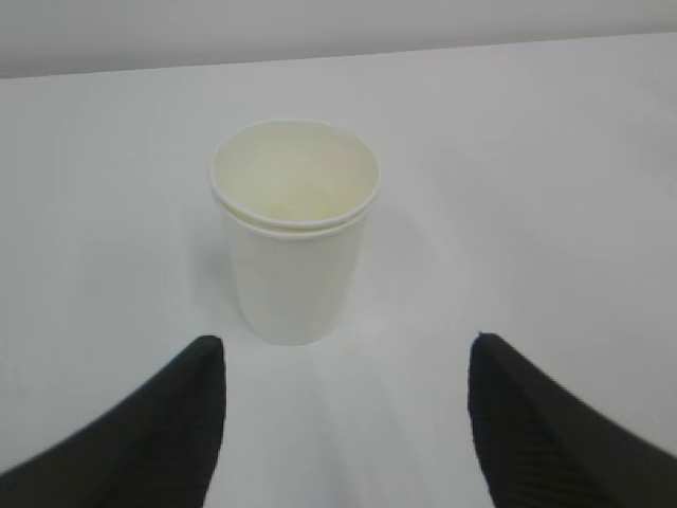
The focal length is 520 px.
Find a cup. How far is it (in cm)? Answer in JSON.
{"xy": [294, 182], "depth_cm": 23.9}
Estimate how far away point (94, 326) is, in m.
0.244
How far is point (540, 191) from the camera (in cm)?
35.0
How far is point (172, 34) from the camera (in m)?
0.452
